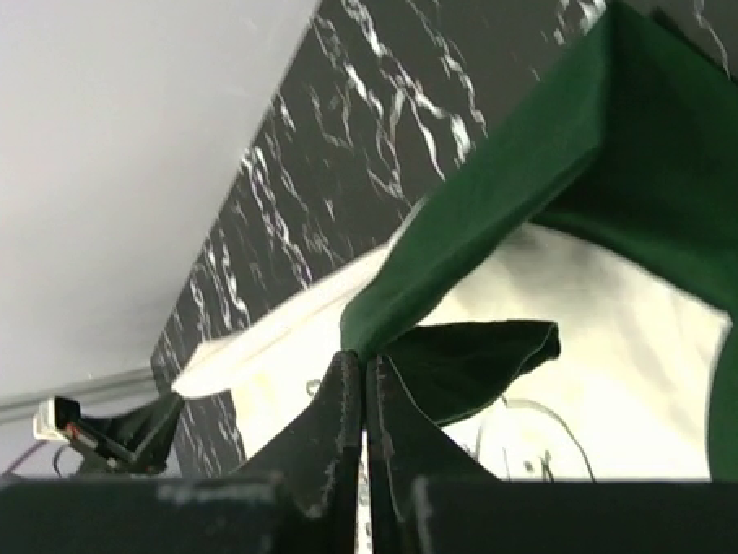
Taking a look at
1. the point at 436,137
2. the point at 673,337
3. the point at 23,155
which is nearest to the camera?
the point at 673,337

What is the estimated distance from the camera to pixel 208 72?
0.521 m

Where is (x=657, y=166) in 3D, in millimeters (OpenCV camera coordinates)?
(126, -48, 277)

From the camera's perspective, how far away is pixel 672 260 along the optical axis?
28.1 cm

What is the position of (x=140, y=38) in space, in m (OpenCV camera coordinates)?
(-0.167, -0.174, 0.464)

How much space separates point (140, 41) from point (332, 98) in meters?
0.146

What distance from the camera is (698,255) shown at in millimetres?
271

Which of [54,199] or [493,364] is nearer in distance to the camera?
[493,364]

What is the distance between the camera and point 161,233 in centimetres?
70.4

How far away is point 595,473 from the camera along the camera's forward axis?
13.10 inches

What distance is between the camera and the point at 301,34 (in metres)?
0.524

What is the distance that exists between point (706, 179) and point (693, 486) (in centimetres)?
26.6

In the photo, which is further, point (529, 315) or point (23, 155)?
point (23, 155)

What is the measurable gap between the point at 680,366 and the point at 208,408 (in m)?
0.640

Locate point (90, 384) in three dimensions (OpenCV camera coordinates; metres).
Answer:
(-0.431, 0.166, 0.981)

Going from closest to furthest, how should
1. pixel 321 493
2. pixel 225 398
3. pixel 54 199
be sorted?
pixel 321 493 < pixel 54 199 < pixel 225 398

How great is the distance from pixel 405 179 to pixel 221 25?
191 mm

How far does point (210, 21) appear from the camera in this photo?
476mm

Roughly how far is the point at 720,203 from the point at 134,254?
614 millimetres

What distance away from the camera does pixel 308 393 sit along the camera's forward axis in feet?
1.912

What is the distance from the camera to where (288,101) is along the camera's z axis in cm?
55.7

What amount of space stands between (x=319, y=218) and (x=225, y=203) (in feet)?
0.648

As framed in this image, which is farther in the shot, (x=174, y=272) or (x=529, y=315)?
(x=174, y=272)
